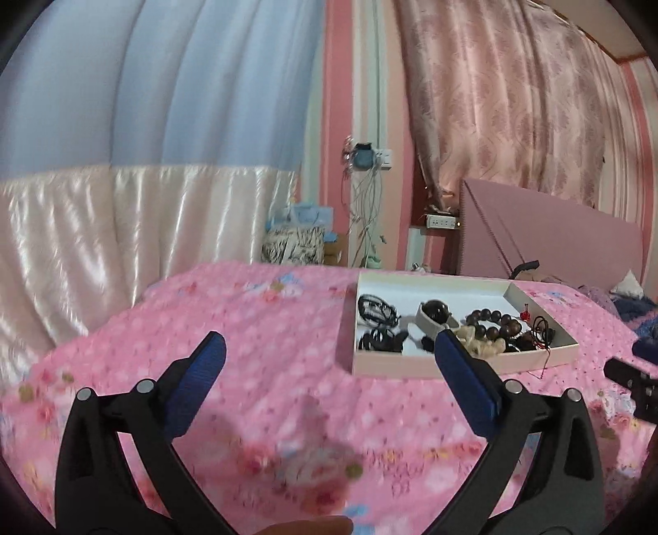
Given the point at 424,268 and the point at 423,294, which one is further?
the point at 424,268

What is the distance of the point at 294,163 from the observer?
1129 mm

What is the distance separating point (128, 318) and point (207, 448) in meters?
0.26

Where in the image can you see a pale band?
(426,321)

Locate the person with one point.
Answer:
(309, 527)

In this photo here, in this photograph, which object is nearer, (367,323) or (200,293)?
(367,323)

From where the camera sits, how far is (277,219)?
1.01m

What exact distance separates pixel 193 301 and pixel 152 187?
211mm

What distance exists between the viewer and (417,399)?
213mm

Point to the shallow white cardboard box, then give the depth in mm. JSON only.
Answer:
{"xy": [404, 366], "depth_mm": 238}

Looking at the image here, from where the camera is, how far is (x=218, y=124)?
49.3 cm

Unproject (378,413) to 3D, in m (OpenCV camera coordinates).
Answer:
(0.045, 0.137, 0.200)

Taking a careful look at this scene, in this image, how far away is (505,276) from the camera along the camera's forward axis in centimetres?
100.8

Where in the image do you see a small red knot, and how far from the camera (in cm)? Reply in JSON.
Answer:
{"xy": [525, 316], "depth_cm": 34.1}

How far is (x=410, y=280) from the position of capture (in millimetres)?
453

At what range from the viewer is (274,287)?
43.1cm

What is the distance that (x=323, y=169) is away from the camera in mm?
1145

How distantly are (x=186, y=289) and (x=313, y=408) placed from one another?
1.073ft

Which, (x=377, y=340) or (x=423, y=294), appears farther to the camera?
(x=423, y=294)

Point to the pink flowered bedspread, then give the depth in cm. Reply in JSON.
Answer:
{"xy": [255, 321], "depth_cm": 34.0}

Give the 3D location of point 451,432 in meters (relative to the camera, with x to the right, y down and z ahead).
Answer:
(0.108, 0.149, 0.168)

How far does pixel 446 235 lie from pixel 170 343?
119.1 centimetres
